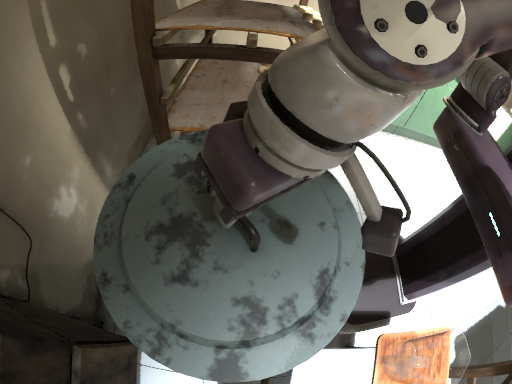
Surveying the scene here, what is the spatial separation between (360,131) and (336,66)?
0.105 feet

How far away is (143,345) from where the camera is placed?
17.5 cm

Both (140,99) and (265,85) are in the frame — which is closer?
(265,85)

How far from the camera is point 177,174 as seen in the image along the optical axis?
292 mm

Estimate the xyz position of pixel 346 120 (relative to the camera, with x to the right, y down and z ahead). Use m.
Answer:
(0.036, -0.028, 0.079)

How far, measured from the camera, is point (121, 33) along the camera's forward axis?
677 mm

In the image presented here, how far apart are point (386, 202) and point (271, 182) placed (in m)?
1.387

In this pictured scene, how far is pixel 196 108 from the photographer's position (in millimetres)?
752

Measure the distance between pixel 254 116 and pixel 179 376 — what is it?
0.963m

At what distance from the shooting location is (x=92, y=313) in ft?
2.160

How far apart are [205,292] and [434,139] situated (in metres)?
2.448

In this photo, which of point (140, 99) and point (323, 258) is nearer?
point (323, 258)

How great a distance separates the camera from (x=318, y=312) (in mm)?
221

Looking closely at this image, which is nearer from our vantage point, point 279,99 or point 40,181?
point 279,99

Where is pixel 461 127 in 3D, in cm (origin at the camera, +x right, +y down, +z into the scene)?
(40.0, -12.6, 28.1)

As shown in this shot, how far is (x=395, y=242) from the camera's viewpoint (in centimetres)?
10.9

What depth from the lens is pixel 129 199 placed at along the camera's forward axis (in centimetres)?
26.9

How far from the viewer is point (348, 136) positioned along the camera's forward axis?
0.090 m

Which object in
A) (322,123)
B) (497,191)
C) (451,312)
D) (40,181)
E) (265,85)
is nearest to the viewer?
(322,123)

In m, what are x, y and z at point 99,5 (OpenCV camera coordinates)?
(-0.589, -0.702, 0.457)

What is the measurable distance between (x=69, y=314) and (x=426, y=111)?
253.4 centimetres

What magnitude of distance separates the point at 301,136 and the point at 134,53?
1201 mm

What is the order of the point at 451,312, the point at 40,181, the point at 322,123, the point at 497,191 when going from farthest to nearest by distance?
1. the point at 451,312
2. the point at 40,181
3. the point at 497,191
4. the point at 322,123
